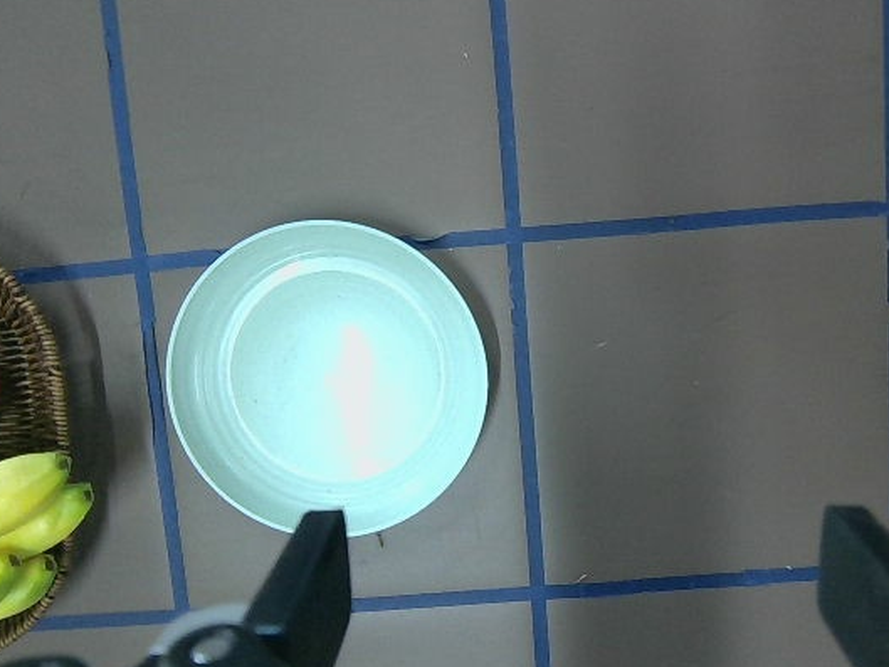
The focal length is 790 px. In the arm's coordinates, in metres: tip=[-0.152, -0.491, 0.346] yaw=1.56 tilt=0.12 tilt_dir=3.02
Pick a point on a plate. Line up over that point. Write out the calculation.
Plate: pixel (328, 363)
Where the gripper would land: (550, 348)
Error right in the picture ≈ -0.141 m
Error up in the picture ≈ -0.007 m
Picture right, in the arm's axes = (cos(yaw), sin(yaw)) = (cos(1.56), sin(1.56)) = (0.011, 1.000)
Picture up, in the arm's axes = (-sin(yaw), cos(yaw)) = (-1.000, 0.011)
Move = error right * picture right + error up * picture up = -0.141 * (0.011, 1.000) + (-0.007) * (-1.000, 0.011) = (0.005, -0.141) m
New position = tip + move = (-0.152, -0.491) + (0.005, -0.141) = (-0.147, -0.632) m
Distance to move = sqrt(0.005^2 + (-0.141)^2) = 0.141 m
Lined up already (within 0.02 m)? 0.141 >= 0.02, so no
